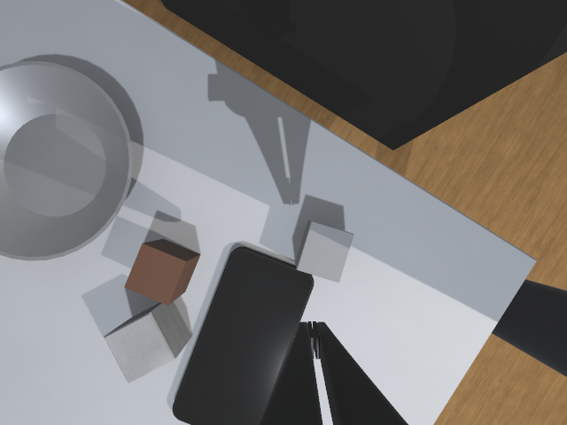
Q: Lateral offset, tool tip to the cube at pixel (148,340)?
A: left: 11.2 cm
Q: I need to center on pixel (30,268). Shift left or right?
A: left
Q: aim check on the phone, tolerance 4.2 cm
A: no
Q: Is the block at pixel (323,251) left or right of the gripper, and by how much?
A: right: 1.4 cm
Q: For the TCP to reach the plate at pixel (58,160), what translation is needed in the TCP frame?
A: left: 20.5 cm; up: 10.1 cm; forward: 9.0 cm
Q: Operator question: is the block at pixel (162,271) on the right of the gripper?
A: no
Q: I need the distance from the fingertips to pixel (118,383).
A: 20.4 cm
